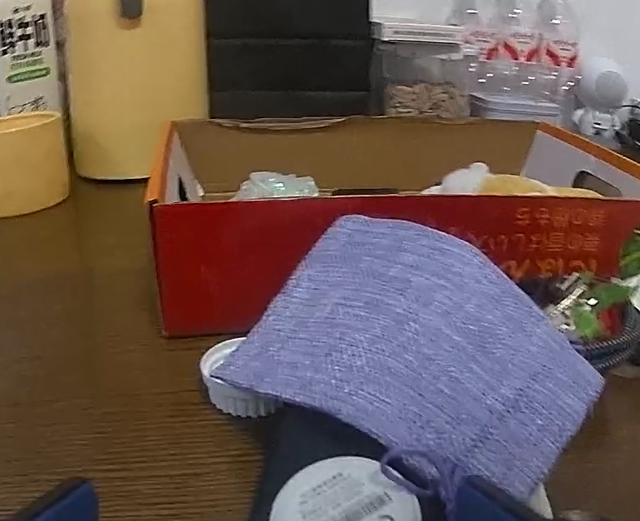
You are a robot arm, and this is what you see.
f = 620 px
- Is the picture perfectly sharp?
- No, the picture is somewhat soft, and fine details such as small print are hard to read.
- Range to the red box at (226, 257)? Use a full sentence.
- Looking through the camera, the red box at (226, 257) is about 0.294 metres away.
- Which of the two, the spot at (376, 489) or the spot at (604, 419), is further from the camera? Use a full sentence.
- Measured from the camera, the farther of the spot at (376, 489) and the spot at (604, 419) is the spot at (604, 419).
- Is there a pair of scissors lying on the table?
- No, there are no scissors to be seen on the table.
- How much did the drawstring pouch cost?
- The photo can't tell us what the pouch cost.
- Estimate the camera's range to the purple pouch at (415, 349). Tell me briefly.
- The depth of the purple pouch at (415, 349) is 0.200 metres.
- What is the depth value of the spot at (24, 457)? Use a full sentence.
- The camera sees the spot at (24, 457) at a depth of 0.223 metres.
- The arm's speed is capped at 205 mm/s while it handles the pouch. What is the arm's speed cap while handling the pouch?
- The speed cap is 205 mm/s.
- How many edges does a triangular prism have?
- Nine edges
